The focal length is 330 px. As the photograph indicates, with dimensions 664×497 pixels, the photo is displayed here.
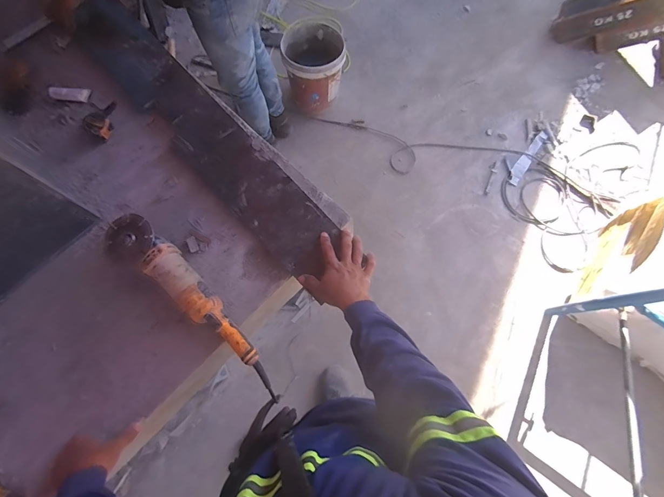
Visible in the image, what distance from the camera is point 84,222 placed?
0.739 m

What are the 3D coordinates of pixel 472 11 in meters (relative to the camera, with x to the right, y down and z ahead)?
(0.872, -1.474, 1.998)

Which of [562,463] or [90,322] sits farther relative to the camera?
[562,463]

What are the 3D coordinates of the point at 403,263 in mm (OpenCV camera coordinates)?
(331, 69, 1507)

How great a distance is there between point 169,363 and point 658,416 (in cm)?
176.1

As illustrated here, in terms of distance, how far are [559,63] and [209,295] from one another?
2.300 metres

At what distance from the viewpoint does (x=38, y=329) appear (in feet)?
2.372

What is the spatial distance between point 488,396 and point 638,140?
158.9 centimetres

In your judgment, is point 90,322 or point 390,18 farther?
point 390,18

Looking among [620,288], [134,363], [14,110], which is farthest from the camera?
[620,288]

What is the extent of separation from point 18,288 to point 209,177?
1.515 ft

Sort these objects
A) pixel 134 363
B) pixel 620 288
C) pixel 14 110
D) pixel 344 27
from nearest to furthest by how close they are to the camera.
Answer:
1. pixel 134 363
2. pixel 14 110
3. pixel 620 288
4. pixel 344 27

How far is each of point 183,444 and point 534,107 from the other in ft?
7.612

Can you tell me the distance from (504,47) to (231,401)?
2338mm

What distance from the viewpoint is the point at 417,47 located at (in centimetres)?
194.7

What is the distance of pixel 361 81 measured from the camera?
1.827 m

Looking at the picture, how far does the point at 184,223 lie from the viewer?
76.3 centimetres

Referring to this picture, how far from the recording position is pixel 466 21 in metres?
1.970

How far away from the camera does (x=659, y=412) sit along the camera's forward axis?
1261 millimetres

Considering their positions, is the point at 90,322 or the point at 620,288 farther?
the point at 620,288

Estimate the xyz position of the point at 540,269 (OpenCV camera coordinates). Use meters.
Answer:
(0.959, 0.094, 1.494)

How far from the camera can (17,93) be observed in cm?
87.2

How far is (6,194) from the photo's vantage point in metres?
0.577
